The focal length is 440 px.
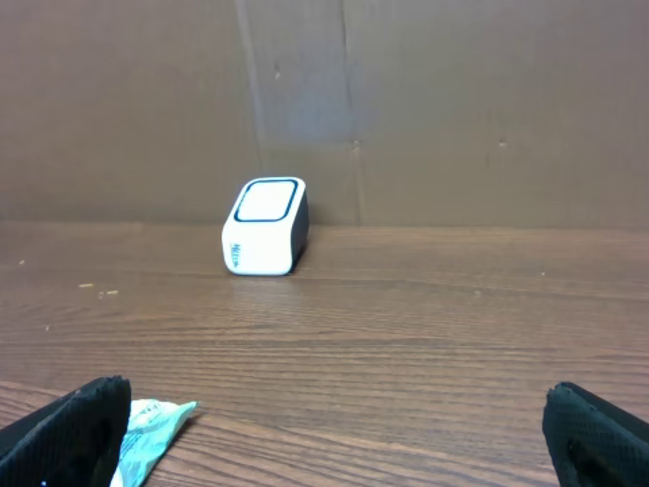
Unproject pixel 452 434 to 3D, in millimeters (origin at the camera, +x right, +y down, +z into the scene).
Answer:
(91, 136, 308)

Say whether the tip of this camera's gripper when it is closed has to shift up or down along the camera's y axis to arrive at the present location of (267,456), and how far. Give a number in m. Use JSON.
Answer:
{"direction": "down", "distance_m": 0.116}

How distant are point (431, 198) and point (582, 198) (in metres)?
0.192

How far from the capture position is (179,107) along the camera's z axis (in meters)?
0.682

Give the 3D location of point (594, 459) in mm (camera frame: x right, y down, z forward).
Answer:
(48, 39, 77)

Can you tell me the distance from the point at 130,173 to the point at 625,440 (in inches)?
31.98

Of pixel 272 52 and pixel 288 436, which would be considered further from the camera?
pixel 272 52

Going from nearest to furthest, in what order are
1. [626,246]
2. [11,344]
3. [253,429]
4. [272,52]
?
[253,429] → [11,344] → [626,246] → [272,52]

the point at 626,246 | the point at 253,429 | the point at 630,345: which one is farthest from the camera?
the point at 626,246

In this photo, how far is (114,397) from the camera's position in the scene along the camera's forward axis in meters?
0.092

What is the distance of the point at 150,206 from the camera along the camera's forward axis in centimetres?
78.6

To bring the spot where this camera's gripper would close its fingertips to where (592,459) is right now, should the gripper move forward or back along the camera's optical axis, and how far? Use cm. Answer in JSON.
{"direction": "back", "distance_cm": 1.8}

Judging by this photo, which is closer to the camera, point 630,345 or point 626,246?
point 630,345

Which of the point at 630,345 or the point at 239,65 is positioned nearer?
the point at 630,345

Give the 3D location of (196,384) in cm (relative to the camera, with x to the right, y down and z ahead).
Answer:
(-11.1, 12.3, 38.6)

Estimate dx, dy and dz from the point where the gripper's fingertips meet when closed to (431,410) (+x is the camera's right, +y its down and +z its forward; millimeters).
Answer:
(79, 92, 236)

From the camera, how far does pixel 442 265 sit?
1.733 ft

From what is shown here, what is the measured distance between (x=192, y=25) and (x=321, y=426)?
56.2 centimetres

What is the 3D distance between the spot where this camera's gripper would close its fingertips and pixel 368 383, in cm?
28.3

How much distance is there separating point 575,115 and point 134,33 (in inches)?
24.39

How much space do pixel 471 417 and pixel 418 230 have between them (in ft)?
1.137

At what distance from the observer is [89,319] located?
503mm

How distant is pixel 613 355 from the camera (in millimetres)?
360

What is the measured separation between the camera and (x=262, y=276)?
1.814ft

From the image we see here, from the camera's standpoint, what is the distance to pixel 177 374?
0.402m

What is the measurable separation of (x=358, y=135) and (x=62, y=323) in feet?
1.429

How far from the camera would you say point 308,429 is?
32.8 cm
